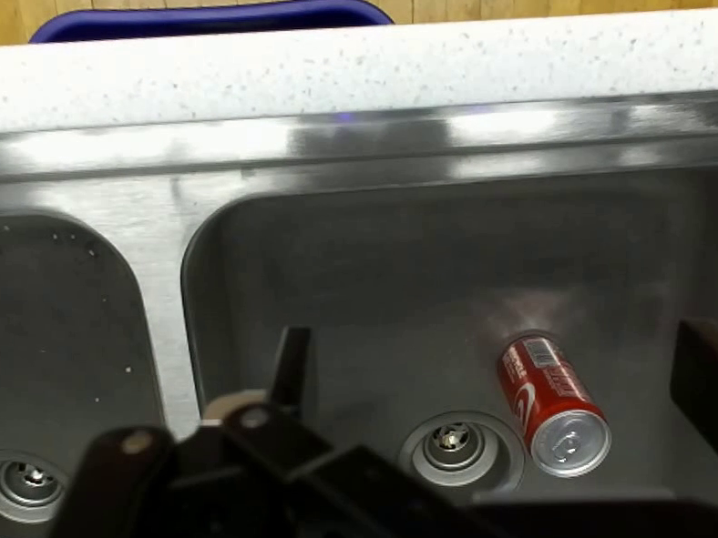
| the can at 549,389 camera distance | 0.46 m |
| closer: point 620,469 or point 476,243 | point 476,243 |
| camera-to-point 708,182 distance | 0.45 m |
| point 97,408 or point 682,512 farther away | point 97,408 |
